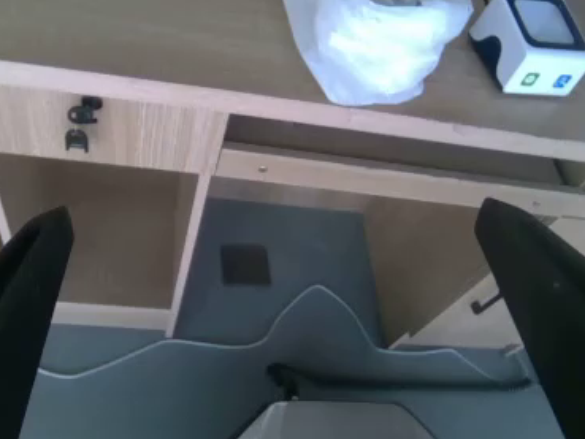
Operator: From this vantage point, how far off is point 5,339 in cm?
Robot: 8.6 centimeters
Operator: Is it the case that point 533,416 lies farther from the camera than point 473,175? Yes or no?
Robot: yes
Operator: If you stretched a string from point 477,354 straight to point 29,84, how long would it be in cm?
Robot: 115.7 centimeters
Operator: Is point 542,335 farther from the camera than point 29,84? Yes or no?
Robot: no
Operator: Report the depth value at point 175,59. I need it in cm.
Robot: 53.4 centimeters
